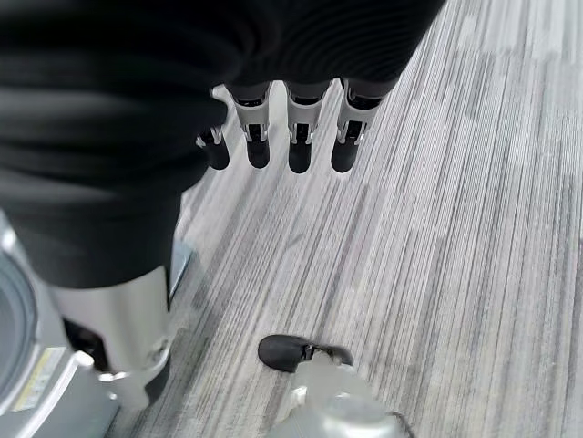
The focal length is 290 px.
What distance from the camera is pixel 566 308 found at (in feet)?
1.693

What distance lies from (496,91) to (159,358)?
901 mm

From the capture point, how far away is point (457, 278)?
565mm

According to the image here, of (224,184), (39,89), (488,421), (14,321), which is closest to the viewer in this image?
(39,89)

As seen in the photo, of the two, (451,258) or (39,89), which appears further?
(451,258)

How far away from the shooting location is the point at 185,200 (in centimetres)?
68.4

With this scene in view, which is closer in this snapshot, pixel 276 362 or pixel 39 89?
pixel 39 89

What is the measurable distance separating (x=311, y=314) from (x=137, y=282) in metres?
0.555

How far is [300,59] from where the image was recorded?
0.226 ft

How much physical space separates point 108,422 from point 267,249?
1.351 ft

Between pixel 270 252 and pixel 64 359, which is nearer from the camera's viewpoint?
pixel 64 359

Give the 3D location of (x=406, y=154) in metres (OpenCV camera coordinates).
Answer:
(0.300, -0.180, 0.667)

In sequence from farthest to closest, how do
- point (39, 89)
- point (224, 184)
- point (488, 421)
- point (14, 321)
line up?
point (224, 184) > point (488, 421) > point (14, 321) > point (39, 89)

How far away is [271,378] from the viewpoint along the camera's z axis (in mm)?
546

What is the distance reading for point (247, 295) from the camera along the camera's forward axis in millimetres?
593

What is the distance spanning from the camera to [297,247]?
24.76 inches

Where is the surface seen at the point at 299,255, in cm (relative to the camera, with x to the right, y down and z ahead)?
(4.9, 5.0, 62.2)

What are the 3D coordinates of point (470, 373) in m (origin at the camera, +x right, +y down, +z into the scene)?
(0.344, 0.250, 0.512)

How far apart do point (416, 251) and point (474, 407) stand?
0.932ft

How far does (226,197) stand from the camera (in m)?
0.668

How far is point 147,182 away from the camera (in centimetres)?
5.1

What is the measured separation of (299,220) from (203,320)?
0.293 meters

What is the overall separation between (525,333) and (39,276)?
0.697 meters
